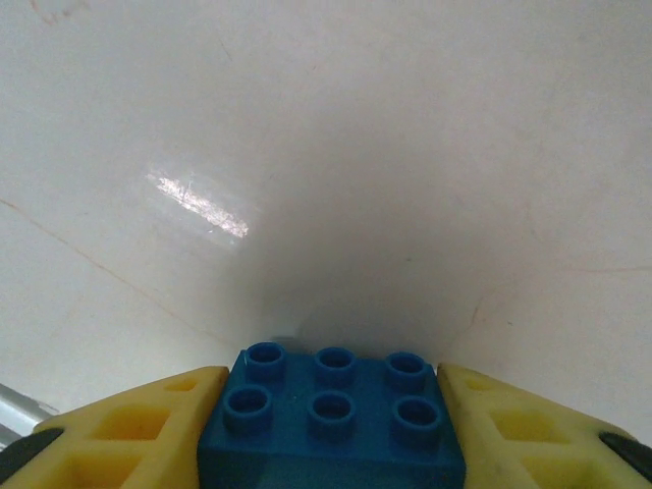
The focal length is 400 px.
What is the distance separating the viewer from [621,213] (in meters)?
0.09

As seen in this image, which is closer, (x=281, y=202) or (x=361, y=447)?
(x=361, y=447)

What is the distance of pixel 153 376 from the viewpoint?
11.4cm

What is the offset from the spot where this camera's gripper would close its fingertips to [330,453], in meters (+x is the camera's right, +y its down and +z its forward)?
(0.000, 0.003, -0.024)

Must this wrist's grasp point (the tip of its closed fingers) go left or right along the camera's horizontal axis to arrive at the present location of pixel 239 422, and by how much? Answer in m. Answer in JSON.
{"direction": "left", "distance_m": 0.017}

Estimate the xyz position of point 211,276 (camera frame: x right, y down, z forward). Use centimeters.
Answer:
(-2.9, 0.8, 10.2)

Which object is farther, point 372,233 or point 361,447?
point 372,233

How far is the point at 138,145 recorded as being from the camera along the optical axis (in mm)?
95

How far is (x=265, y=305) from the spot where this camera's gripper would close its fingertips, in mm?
26

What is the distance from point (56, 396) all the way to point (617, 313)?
15.5 centimetres

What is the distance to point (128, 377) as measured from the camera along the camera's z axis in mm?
115

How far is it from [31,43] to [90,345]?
0.08 m

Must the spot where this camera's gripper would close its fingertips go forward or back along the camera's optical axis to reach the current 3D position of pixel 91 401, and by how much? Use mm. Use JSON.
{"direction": "forward", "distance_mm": 26}

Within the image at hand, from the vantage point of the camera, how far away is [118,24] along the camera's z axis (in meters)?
0.09

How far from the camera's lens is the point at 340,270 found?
0.10m

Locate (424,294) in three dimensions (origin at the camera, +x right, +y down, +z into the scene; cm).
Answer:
(2.4, 1.2, 9.7)

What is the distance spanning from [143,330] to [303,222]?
2.18 inches

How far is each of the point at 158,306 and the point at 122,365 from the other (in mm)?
24

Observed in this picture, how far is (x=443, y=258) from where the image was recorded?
0.09 metres

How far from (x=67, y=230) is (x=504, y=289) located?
111 millimetres

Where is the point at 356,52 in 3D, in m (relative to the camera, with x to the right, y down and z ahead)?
(0.007, -0.040, 0.084)

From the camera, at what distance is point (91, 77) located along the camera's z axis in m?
0.09

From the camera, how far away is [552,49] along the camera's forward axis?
79 millimetres

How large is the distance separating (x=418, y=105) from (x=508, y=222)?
3.3 centimetres
